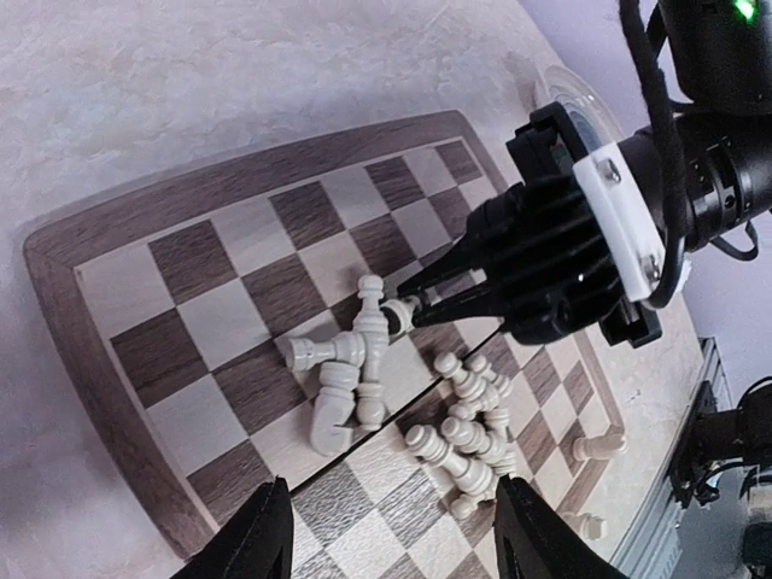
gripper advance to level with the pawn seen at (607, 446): 10.4cm
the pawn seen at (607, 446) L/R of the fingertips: right
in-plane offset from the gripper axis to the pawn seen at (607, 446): 13.9cm right, then 10.5cm down
